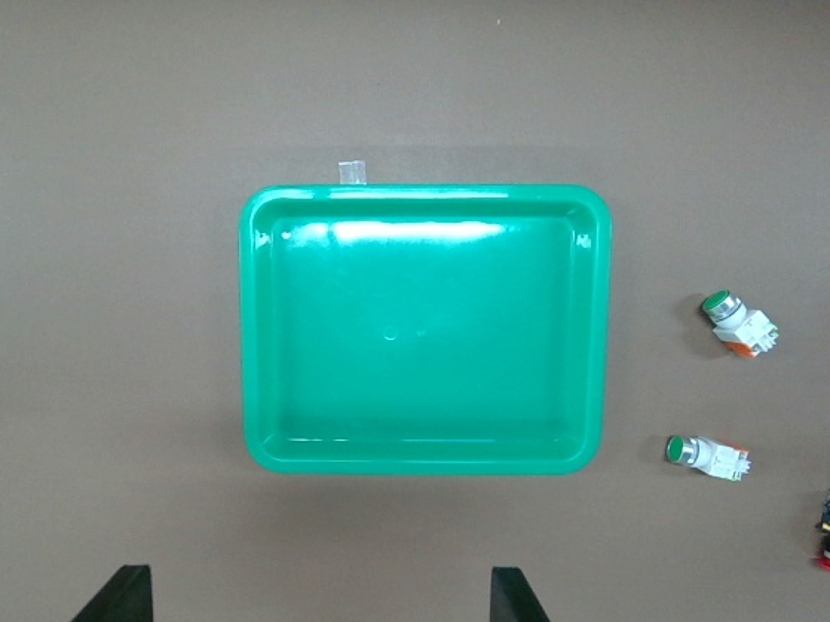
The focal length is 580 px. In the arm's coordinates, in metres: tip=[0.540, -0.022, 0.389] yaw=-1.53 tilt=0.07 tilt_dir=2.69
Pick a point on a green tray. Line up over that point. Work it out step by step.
Green tray: at (426, 193)
Going straight down, the gripper lands at: (362, 365)
Gap right in the image ≈ 0.061 m
Gap up in the image ≈ 0.158 m
Image right, in the arm's axes = (cos(yaw), sin(yaw)) = (cos(-1.53), sin(-1.53)) = (0.041, -0.999)
Image up, in the arm's axes = (-sin(yaw), cos(yaw)) = (0.999, 0.041)
Move = gap right · image right + gap up · image up = 0.061 · (0.041, -0.999) + 0.158 · (0.999, 0.041) = (0.160, -0.054) m
Target = tip + move = (0.540, -0.022) + (0.160, -0.054) = (0.700, -0.076) m
Length of the move = √(0.160² + (-0.054)²) = 0.169 m
Lined up to begin with (within 0.02 m)? 0.169 ≥ 0.02, so no
